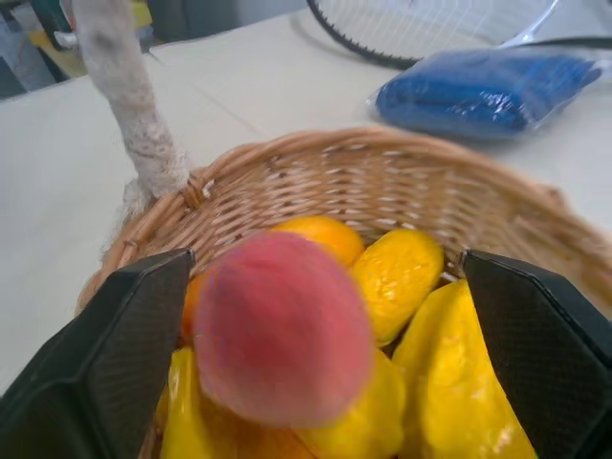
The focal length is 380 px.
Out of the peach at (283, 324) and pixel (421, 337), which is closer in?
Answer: the peach at (283, 324)
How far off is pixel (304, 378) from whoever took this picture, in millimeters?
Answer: 119 mm
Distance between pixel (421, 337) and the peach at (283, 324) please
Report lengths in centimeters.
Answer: 8.5 cm
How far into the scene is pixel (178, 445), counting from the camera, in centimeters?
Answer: 13.4 cm
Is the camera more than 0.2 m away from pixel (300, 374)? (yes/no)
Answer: no
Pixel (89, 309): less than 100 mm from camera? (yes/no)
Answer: yes
